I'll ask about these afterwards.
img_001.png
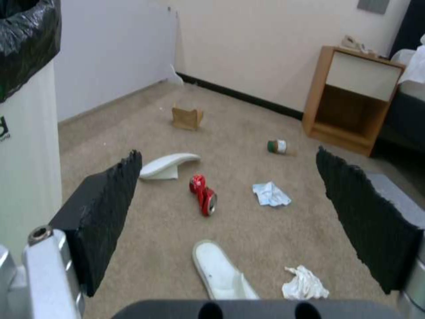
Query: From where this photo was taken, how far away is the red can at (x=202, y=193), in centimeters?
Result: 68.0 cm.
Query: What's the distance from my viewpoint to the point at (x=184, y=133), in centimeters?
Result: 109.3 cm.
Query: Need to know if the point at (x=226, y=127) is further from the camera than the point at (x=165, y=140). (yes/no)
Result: Yes.
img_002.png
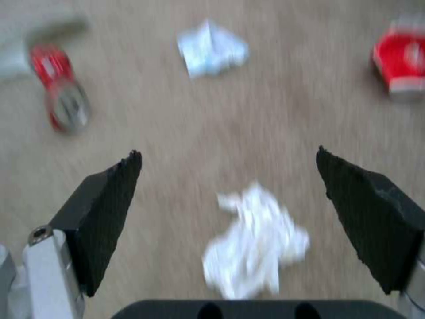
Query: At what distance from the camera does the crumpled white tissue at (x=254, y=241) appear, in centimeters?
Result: 23.1 cm.
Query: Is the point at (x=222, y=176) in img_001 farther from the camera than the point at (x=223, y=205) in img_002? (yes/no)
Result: Yes.
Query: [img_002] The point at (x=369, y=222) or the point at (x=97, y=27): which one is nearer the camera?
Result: The point at (x=369, y=222).
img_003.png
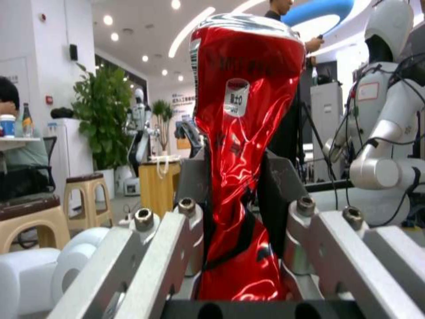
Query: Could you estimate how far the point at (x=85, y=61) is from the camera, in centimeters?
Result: 373.3 cm.
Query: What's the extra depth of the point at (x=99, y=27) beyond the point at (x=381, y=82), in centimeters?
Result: 365.4 cm.
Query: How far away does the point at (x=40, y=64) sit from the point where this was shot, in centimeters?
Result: 301.2 cm.
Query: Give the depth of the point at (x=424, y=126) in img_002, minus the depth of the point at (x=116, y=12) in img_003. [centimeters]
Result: -387.1 cm.
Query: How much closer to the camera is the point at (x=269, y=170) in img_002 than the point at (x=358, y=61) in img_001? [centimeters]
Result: 95.7 cm.
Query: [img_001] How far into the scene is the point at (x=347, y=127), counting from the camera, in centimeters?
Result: 161.8 cm.
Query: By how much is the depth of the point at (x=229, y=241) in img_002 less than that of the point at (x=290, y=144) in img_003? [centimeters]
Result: 149.3 cm.
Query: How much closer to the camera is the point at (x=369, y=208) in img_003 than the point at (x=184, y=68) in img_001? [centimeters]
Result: 90.4 cm.
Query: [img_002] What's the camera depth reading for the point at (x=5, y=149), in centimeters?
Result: 30.9 cm.
